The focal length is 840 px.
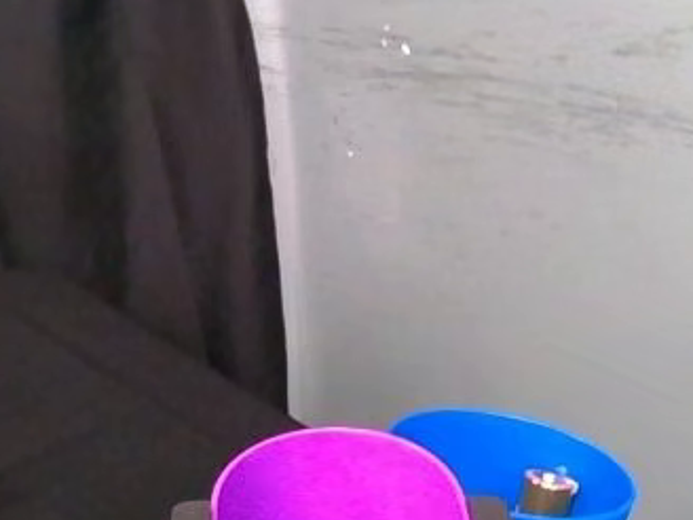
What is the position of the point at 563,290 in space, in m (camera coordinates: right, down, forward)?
(0.184, 0.026, 0.729)

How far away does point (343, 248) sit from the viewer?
933 mm

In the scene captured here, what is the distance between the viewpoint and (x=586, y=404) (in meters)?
0.752

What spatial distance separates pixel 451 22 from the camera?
719mm

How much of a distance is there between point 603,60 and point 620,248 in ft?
0.483

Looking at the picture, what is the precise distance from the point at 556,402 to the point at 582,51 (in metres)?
0.317

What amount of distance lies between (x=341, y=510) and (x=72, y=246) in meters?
0.754

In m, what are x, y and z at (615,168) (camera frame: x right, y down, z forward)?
(0.204, -0.070, 0.653)

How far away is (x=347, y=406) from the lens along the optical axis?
1.031m

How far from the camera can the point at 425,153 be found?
79.2cm

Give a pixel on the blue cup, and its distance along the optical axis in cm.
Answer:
(558,518), 21.7 cm

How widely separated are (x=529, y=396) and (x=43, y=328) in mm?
451

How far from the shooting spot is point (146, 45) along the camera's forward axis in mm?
831

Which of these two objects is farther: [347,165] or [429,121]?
[347,165]

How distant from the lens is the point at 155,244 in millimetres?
911

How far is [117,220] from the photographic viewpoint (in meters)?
0.886

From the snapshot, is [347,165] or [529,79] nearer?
[529,79]

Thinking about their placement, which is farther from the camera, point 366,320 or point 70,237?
point 366,320
